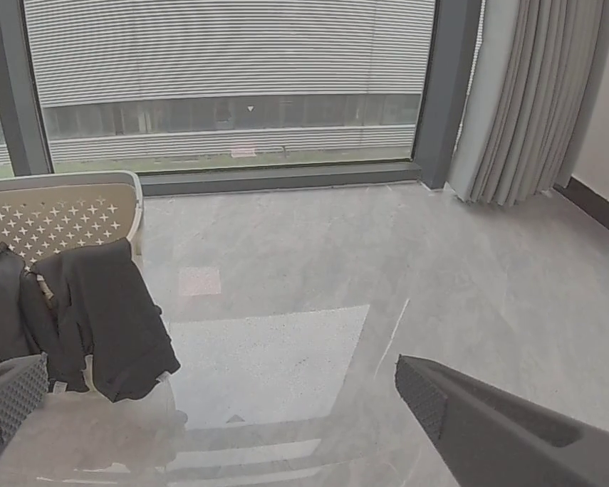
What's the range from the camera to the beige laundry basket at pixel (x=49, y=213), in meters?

around 0.615 meters

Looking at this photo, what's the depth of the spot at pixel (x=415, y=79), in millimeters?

around 1338 millimeters

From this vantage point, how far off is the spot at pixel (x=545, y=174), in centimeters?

around 141.1 centimeters

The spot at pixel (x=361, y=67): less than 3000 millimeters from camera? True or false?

true

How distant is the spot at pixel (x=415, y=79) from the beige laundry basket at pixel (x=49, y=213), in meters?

around 1.313 meters

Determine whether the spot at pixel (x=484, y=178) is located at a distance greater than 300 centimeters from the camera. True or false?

false

